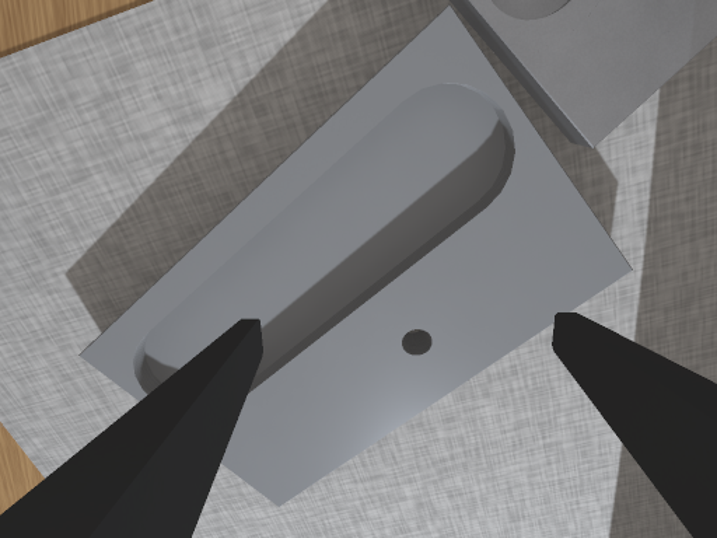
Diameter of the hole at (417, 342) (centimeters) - 1.4 centimeters
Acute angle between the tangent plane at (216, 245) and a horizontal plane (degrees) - 0 deg
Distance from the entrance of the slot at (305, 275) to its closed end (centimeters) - 1.2 centimeters
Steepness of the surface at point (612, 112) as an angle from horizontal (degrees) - 0 deg
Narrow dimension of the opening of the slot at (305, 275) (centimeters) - 5.4 centimeters
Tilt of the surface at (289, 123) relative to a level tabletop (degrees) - 0 deg
